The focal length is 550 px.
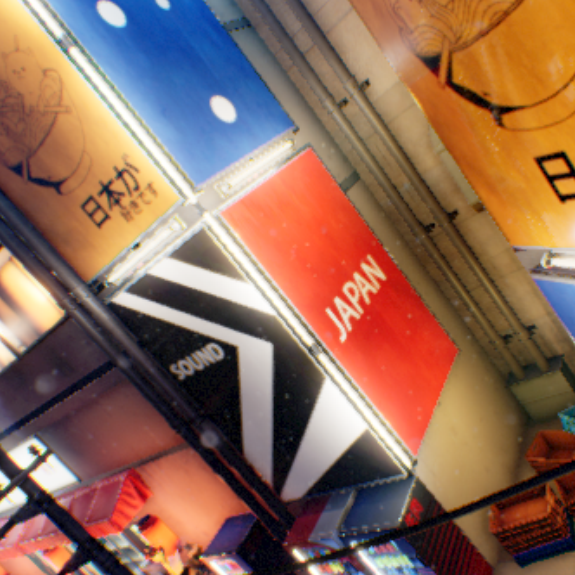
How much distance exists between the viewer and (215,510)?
10879 millimetres

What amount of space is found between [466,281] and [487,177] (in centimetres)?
572

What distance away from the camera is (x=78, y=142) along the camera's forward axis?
710 cm

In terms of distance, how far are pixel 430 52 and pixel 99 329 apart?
269 inches

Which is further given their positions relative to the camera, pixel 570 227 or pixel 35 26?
pixel 35 26

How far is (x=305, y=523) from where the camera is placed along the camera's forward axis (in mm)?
8583

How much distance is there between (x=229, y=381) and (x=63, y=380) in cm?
426

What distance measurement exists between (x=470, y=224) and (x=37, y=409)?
30.9 ft

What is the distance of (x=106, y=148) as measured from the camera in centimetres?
693

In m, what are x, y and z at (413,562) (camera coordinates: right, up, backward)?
(1.71, -3.68, -7.18)

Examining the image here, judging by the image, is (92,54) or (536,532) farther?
(536,532)

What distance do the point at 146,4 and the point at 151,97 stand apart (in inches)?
61.2

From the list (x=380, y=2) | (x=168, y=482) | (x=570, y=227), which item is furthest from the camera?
(x=168, y=482)

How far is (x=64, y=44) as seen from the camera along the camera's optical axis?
651cm

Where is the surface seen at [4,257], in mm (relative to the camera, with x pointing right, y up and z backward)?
(-5113, 535, -10889)

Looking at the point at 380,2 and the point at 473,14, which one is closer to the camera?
the point at 473,14

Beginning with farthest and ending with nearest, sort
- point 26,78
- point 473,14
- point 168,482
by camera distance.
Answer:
point 168,482 > point 26,78 > point 473,14

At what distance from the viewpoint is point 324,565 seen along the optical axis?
858 centimetres

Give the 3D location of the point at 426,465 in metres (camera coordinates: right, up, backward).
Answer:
(2.07, -2.60, -7.84)

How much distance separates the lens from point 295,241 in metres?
7.75

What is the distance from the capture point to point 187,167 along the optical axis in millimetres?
6988

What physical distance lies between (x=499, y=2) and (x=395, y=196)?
6.30 m

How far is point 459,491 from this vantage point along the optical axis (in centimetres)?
810
